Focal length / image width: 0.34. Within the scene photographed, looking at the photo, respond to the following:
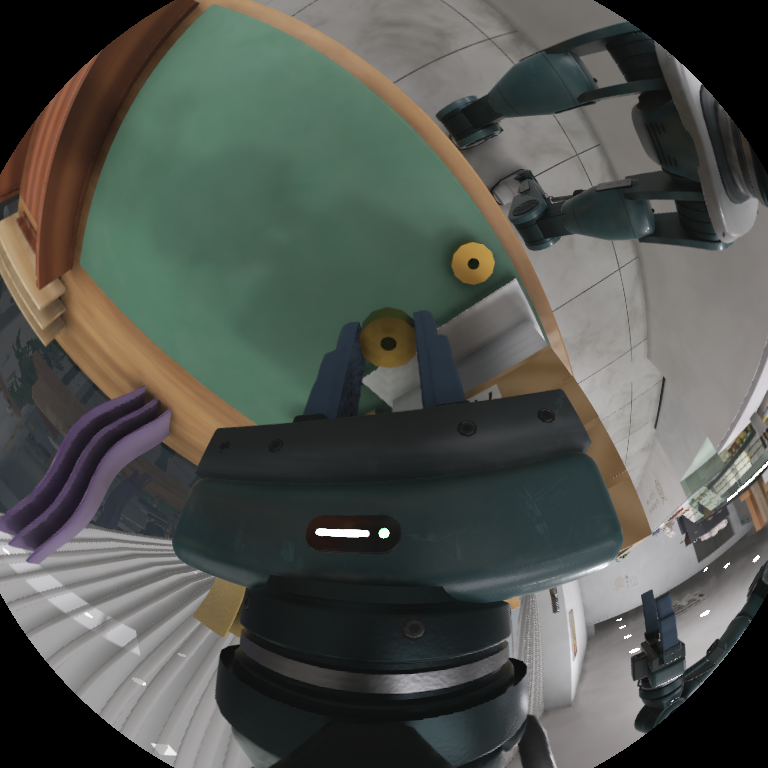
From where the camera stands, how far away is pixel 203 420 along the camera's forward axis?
33.9cm

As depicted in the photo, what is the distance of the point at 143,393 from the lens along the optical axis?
0.300 metres

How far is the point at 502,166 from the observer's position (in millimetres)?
677

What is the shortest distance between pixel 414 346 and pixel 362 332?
2.8 cm

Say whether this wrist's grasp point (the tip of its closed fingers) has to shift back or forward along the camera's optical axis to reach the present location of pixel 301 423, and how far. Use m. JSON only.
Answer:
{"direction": "back", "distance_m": 0.078}

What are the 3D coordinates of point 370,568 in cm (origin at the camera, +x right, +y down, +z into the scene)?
(-0.2, 3.3, 3.9)

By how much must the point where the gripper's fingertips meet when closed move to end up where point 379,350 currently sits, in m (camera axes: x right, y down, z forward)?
(-0.005, 0.012, -0.009)

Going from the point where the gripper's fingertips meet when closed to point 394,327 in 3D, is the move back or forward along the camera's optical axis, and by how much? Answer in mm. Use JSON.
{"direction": "back", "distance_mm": 18}

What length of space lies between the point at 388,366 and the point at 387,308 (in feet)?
0.106

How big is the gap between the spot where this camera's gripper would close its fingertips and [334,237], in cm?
9.0

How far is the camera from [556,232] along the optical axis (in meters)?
0.412

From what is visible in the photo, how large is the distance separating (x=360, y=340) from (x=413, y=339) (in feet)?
0.091

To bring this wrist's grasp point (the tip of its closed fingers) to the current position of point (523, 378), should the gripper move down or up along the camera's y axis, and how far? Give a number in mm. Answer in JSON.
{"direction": "down", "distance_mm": 27}

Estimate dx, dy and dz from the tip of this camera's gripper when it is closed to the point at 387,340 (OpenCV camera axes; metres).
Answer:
(-0.001, 0.006, -0.001)

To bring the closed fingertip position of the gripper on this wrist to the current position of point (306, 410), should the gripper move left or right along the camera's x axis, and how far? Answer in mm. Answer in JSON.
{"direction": "left", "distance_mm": 32}

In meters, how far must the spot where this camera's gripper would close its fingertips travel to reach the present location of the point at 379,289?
0.067

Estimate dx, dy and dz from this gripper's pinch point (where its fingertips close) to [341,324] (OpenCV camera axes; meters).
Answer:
(-0.040, -0.021, 0.071)

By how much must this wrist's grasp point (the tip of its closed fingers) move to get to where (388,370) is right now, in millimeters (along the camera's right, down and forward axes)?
(1, 18, 90)

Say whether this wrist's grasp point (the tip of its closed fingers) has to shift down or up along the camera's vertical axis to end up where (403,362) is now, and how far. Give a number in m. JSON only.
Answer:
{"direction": "down", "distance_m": 0.018}

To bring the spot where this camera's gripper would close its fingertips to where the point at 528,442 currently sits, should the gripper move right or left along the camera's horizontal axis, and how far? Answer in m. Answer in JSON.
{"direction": "right", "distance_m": 0.029}
